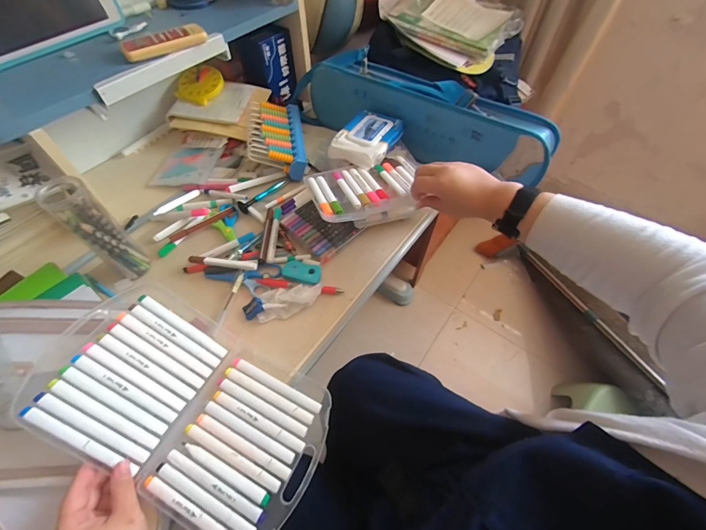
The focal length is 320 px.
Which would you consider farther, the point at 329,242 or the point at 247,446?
the point at 329,242

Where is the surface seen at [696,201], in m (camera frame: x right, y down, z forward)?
(1.275, -0.234, 1.206)

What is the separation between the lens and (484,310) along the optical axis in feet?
3.757

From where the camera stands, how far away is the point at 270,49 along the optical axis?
726 millimetres

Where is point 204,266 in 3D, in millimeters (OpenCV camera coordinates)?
(-253, 3, 552)

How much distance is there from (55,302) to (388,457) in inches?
20.80

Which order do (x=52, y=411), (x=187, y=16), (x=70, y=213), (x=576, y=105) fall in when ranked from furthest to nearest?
(x=576, y=105)
(x=187, y=16)
(x=70, y=213)
(x=52, y=411)

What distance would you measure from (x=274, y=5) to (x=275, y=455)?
0.803 metres

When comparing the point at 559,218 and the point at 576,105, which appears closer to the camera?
the point at 559,218

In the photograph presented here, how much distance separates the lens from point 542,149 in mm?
549

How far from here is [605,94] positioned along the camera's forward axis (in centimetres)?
108.9

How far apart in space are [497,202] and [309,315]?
320 mm

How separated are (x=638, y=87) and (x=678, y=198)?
472 mm

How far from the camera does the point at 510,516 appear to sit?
0.227m

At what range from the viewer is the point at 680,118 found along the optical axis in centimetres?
101.8

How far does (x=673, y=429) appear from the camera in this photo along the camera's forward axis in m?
0.207

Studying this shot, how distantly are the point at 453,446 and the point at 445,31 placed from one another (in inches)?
33.54

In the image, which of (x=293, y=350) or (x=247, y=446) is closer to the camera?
(x=247, y=446)

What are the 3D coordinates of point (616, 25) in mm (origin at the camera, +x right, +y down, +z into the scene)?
(724, -658, 890)

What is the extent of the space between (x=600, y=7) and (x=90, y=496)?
1434mm

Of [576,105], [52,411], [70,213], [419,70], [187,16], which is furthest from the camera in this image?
[576,105]

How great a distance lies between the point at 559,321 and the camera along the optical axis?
1.045 m

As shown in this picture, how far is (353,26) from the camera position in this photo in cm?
79.0
